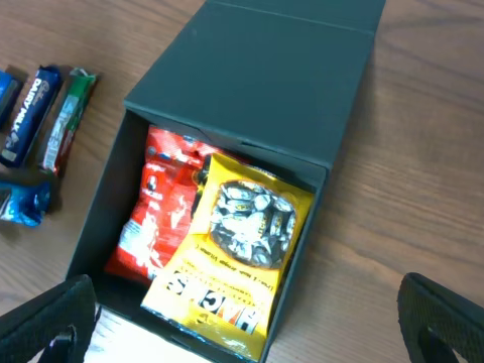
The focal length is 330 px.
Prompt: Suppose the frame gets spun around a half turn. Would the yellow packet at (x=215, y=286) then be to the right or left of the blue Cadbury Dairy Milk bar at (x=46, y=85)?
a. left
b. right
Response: a. left

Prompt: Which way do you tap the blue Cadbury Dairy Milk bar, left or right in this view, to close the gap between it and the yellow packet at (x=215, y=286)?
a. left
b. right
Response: b. right

